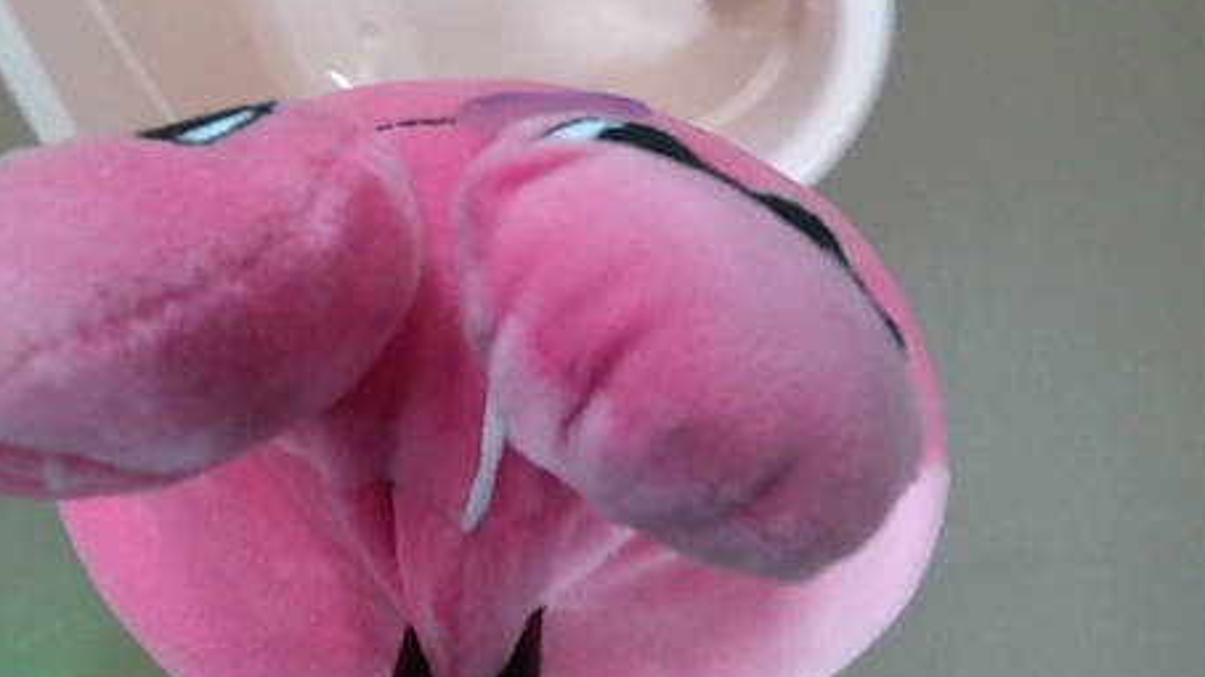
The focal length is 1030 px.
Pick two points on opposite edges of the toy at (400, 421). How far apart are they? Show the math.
Real size ~ 8.5 cm
Opposite edges: (368, 89), (422, 647)
Size in pixels = sqrt((422 - 368)**2 + (647 - 89)**2) = 561 px
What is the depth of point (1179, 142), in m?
0.421
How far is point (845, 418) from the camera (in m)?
0.099
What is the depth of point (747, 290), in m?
0.104
